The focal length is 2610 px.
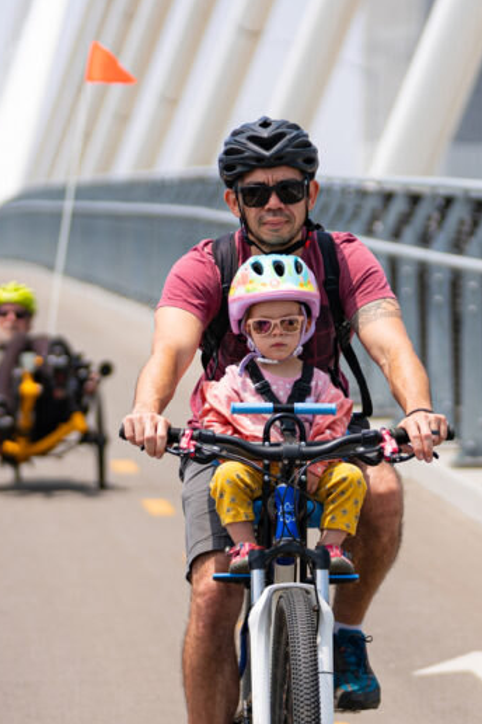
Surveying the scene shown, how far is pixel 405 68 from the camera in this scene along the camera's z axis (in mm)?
40348

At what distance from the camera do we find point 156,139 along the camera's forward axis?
46.2 meters

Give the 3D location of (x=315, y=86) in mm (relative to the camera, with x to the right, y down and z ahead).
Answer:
(893, -3279, 31194)

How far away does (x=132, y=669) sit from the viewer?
9.95 metres

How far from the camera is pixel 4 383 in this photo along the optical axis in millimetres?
15060

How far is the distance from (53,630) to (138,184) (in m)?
23.5

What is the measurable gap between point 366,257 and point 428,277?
9365mm

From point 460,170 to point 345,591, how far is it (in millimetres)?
37882

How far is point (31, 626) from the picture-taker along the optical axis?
428 inches

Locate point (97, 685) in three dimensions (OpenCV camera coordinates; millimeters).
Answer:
(-531, 1194, 9642)

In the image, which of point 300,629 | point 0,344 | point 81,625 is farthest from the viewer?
point 0,344

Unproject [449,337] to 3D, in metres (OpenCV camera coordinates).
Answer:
(1.24, -0.15, 15.56)

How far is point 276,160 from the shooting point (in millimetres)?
6663

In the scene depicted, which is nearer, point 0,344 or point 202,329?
point 202,329

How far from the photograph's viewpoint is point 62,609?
11277 millimetres

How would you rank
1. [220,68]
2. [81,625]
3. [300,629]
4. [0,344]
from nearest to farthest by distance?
[300,629] → [81,625] → [0,344] → [220,68]

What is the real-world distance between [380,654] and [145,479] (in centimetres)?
595

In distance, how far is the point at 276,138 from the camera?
6.70m

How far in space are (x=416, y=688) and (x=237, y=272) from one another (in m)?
3.32

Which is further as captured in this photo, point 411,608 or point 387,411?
point 387,411

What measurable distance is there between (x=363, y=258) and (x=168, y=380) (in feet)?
2.21

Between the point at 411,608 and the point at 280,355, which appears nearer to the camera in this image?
the point at 280,355

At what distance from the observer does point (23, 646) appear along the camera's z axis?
1044cm
